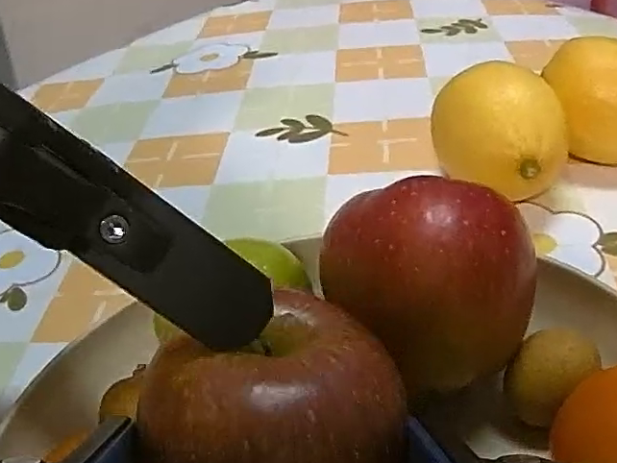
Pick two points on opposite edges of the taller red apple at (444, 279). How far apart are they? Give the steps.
Actual size ~ 5.7 cm
Endpoints: (368, 192), (511, 356)
Size in the image = sqrt((511 - 368)**2 + (356 - 192)**2) = 218 px
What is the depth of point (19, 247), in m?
0.33
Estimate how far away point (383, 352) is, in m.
0.14
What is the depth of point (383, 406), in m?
0.13
